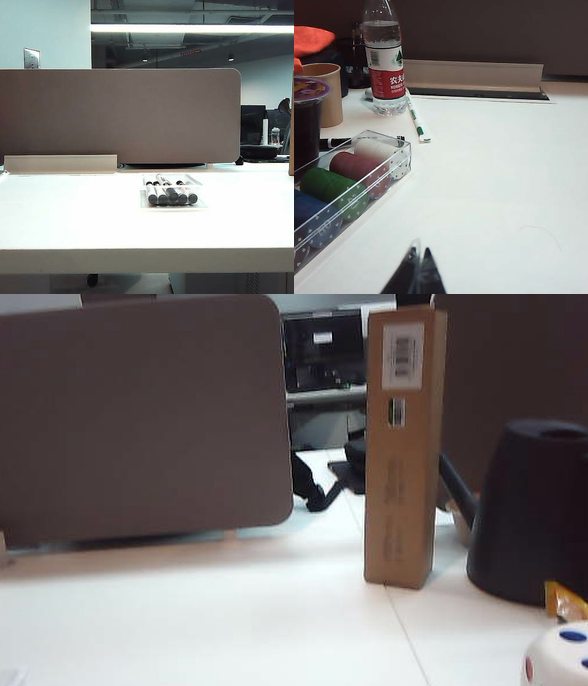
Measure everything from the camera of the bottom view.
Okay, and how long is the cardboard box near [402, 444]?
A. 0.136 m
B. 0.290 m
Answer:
B
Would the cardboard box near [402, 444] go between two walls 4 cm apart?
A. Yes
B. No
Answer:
B
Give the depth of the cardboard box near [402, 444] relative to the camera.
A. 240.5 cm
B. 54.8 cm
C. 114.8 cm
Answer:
B
